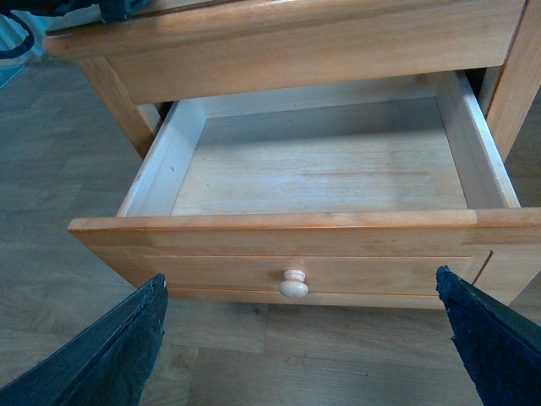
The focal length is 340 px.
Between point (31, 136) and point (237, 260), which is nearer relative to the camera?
point (237, 260)

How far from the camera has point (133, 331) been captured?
0.260 ft

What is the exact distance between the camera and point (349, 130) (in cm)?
44.9

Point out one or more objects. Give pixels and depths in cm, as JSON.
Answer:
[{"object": "drawer", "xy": [279, 222], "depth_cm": 24.5}, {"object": "knob", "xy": [294, 282], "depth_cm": 28.0}]

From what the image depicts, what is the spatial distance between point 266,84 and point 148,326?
0.991 feet

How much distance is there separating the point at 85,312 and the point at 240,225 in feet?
2.127

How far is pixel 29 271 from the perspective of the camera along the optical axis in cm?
83.6

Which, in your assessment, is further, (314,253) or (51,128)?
(51,128)

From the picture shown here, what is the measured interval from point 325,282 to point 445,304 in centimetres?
21.0

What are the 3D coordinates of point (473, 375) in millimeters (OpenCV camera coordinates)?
(52, 43, 86)

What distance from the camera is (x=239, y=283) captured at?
32.7cm

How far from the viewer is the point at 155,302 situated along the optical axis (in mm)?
90

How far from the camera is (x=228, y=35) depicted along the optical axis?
304mm

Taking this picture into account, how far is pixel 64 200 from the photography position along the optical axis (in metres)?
0.975

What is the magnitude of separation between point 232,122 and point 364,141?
0.200 m

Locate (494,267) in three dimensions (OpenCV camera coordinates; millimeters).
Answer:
(170, 46, 253)

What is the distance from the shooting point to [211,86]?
1.158ft

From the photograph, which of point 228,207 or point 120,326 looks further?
point 228,207
